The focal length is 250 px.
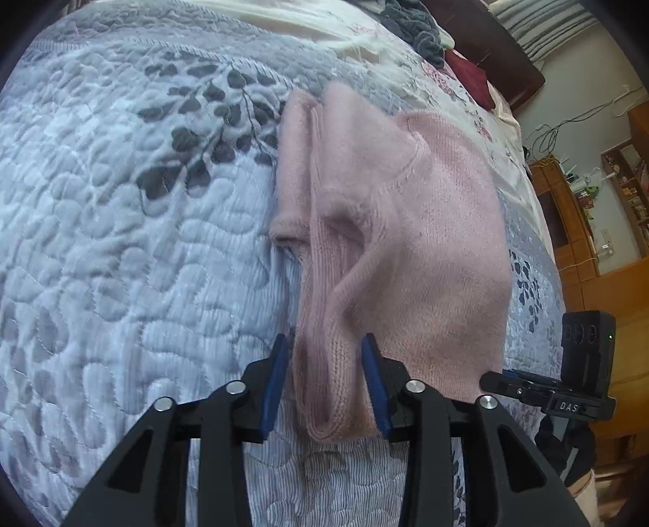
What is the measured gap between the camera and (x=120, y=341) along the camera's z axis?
85mm

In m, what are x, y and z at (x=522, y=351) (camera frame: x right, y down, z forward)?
(0.344, 0.131, 0.316)

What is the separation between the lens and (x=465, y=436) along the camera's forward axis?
60 mm

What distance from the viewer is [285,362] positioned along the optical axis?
3.98 inches

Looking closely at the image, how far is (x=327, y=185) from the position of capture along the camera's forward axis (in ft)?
0.403

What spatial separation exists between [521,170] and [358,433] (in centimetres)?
118.1

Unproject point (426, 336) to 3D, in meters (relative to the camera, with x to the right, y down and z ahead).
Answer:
(0.062, 0.037, 0.140)

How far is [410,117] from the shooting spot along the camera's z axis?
8.01 inches

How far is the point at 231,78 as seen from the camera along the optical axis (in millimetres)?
155

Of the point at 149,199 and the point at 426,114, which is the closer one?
the point at 149,199

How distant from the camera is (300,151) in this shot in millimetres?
157

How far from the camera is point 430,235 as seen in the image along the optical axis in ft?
0.495

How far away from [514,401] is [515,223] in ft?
1.363

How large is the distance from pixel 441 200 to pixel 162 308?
196 mm

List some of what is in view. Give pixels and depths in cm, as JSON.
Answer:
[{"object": "pink knit sweater", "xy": [426, 226], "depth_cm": 15.2}, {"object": "pale blue-grey quilt", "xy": [121, 243], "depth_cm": 9.8}]

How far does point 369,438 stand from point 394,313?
91 millimetres

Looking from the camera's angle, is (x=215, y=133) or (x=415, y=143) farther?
(x=415, y=143)

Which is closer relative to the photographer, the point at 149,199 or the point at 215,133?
the point at 149,199
